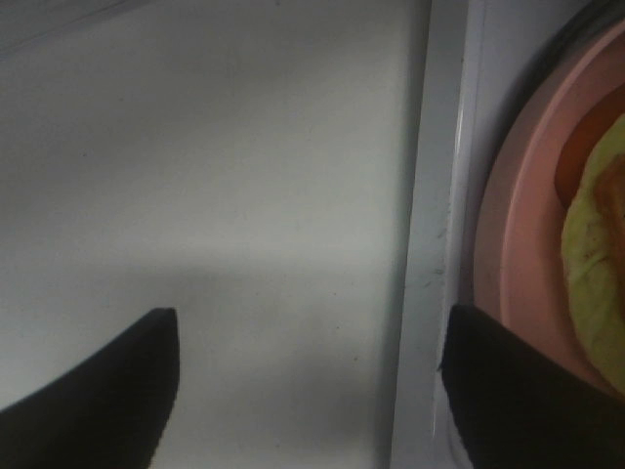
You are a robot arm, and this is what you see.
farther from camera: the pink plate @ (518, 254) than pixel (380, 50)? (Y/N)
N.
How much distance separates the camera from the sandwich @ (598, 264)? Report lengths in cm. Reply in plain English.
It's roughly 19.8 centimetres from the lens.
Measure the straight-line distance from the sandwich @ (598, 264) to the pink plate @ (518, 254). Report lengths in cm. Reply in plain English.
3.1 centimetres
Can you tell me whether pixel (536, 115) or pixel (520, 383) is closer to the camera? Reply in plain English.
Pixel (520, 383), by the look of it.
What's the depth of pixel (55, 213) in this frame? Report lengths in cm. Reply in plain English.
About 19.2 centimetres.
